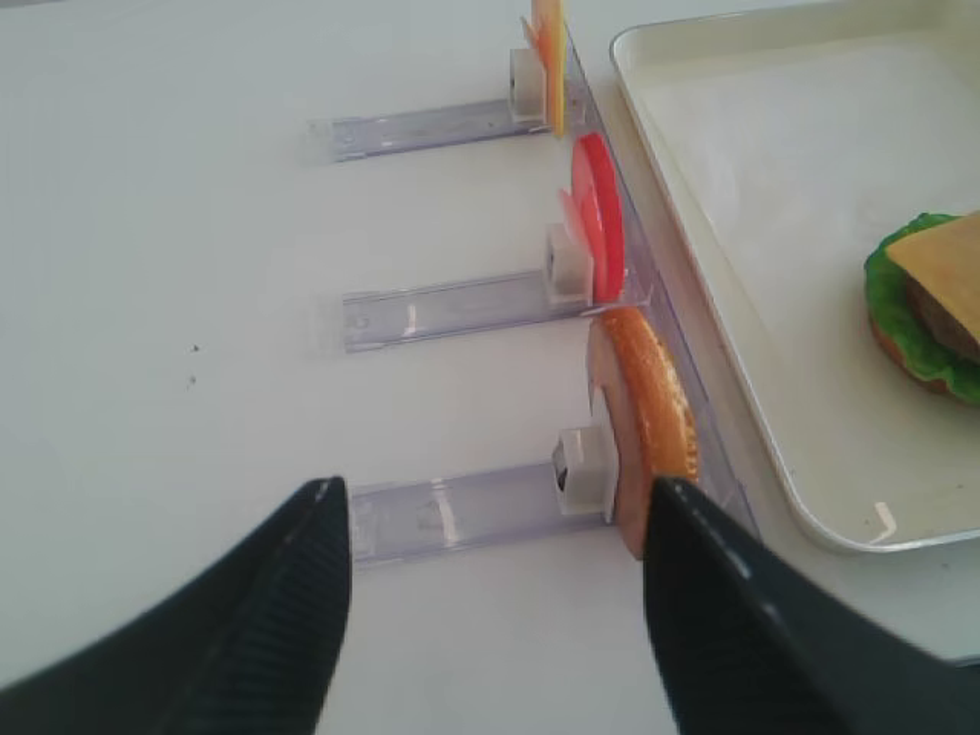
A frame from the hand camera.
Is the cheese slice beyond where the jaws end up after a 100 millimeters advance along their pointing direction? yes
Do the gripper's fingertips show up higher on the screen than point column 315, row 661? Yes.
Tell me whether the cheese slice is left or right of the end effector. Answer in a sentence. That's right.
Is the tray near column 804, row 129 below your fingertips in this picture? No.
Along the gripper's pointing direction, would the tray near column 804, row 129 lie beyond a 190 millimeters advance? yes
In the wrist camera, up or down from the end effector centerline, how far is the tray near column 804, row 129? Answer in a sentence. Moving 18 millimeters up aligns it.
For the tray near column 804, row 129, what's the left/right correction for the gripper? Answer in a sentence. I'd say 196 millimeters right.
